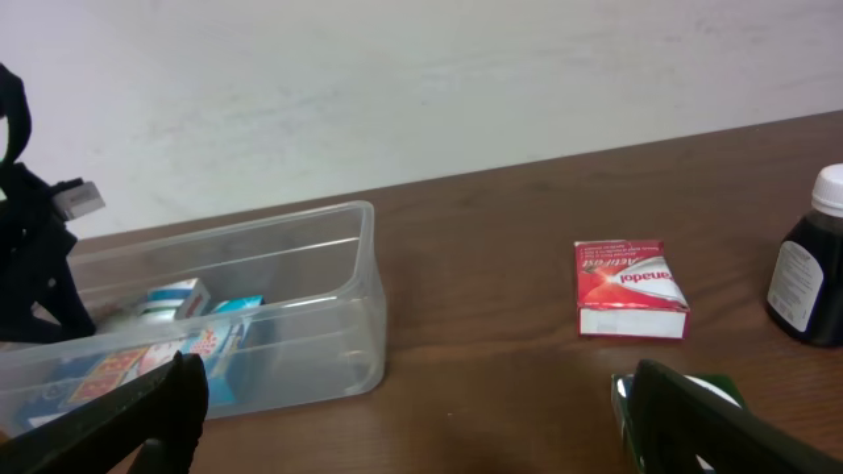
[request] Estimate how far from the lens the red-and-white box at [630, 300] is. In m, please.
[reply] It's about 0.294 m away.
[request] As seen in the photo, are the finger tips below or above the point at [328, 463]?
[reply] In the photo, the finger tips are above the point at [328, 463].
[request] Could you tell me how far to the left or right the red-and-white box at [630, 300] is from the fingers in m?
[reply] Looks like 0.146 m to the right.
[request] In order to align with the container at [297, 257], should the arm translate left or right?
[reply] Pretty sure it's left.
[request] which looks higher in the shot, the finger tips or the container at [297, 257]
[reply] The container at [297, 257] is higher in the shot.
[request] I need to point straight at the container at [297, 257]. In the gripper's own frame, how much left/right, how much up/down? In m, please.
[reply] It's 0.107 m to the left and 0.101 m down.
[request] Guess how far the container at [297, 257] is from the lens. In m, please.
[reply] Maybe 0.373 m.
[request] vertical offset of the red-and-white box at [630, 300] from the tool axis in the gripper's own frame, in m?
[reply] It's 0.092 m down in the gripper's frame.
